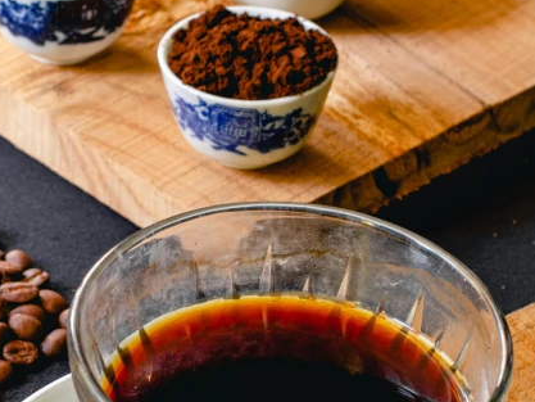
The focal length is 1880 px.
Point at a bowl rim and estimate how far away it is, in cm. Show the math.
Location: (229, 99)
Opposite edges: (157, 55), (336, 63)
Size in pixels = sqrt((336 - 157)**2 + (63 - 55)**2) = 179 px
Actual size ~ 5.5 cm
Depth = focal length * actual size / size in pixels = 1880 * 5.5 / 179 = 57.8 cm
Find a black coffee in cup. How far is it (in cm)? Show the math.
Location: (288, 385)
Opposite edges: (110, 370), (462, 401)
Size in pixels = sqrt((462 - 110)**2 + (401 - 370)**2) = 353 px
Actual size ~ 7.0 cm
Depth = focal length * actual size / size in pixels = 1880 * 7.0 / 353 = 37.3 cm
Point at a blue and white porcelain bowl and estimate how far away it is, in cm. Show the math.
Location: (243, 117)
Opposite edges: (166, 89), (311, 129)
Size in pixels = sqrt((311 - 166)**2 + (129 - 89)**2) = 150 px
Actual size ~ 4.5 cm
Depth = focal length * actual size / size in pixels = 1880 * 4.5 / 150 = 56.4 cm
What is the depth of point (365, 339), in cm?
38.5
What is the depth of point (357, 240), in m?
0.383
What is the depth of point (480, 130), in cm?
59.7
